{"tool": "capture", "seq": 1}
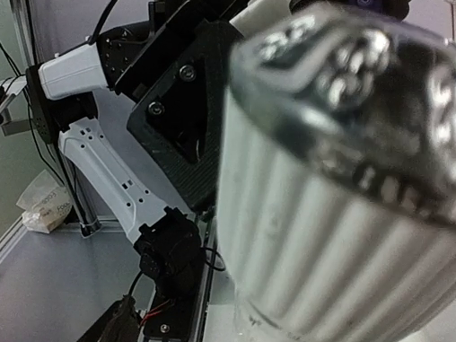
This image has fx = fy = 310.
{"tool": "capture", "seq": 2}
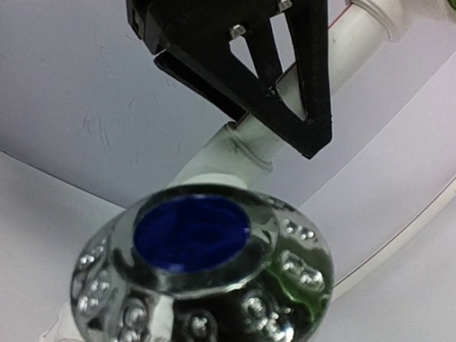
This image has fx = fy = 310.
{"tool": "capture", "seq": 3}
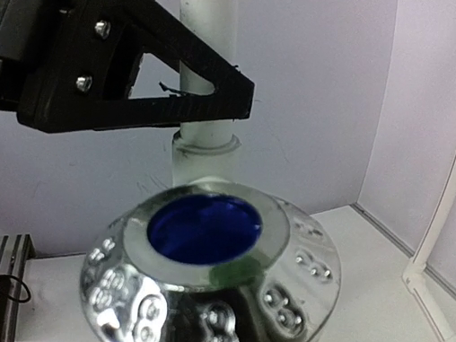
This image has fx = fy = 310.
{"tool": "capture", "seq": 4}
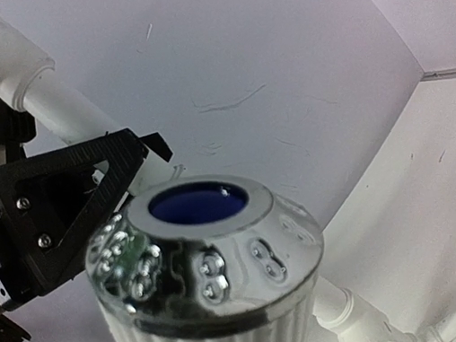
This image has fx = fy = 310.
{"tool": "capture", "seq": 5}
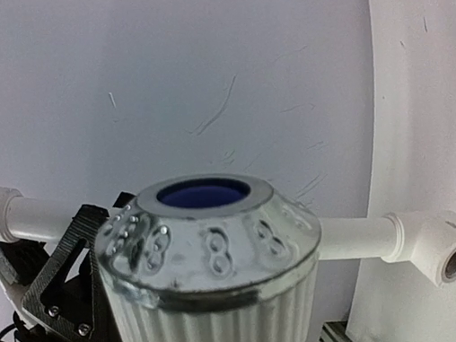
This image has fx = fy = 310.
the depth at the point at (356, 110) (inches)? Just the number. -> 20.5
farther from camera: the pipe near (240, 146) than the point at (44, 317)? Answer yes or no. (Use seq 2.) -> No
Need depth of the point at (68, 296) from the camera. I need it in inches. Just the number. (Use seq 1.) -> 19.5
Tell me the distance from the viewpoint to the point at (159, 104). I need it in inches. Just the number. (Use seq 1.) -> 5.0
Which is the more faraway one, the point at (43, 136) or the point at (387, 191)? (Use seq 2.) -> point at (387, 191)
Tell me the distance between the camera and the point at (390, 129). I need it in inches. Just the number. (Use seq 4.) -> 22.8
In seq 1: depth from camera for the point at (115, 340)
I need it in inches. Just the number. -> 2.7
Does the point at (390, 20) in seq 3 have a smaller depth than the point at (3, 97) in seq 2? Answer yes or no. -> No
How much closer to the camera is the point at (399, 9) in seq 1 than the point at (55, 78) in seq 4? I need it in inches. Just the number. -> 1.0
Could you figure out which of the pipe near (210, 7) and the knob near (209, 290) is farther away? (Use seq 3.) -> pipe
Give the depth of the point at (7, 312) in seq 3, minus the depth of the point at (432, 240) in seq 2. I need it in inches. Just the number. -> -5.6
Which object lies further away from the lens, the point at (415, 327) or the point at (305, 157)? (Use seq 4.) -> point at (305, 157)
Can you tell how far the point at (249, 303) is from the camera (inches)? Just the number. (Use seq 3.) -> 2.6
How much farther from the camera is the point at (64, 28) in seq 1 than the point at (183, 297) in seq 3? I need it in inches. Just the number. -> 16.0
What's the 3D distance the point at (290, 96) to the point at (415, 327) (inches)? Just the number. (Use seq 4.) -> 15.9
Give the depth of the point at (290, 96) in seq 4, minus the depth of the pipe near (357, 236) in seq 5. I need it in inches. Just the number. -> 13.9
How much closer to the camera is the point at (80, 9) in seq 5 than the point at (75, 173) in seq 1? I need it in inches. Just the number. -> 4.7
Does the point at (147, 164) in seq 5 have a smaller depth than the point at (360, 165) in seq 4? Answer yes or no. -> Yes
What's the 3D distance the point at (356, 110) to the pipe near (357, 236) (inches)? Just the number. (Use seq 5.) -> 16.2
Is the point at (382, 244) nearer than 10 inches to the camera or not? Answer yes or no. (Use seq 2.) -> No
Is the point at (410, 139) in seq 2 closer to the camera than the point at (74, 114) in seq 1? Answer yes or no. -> No
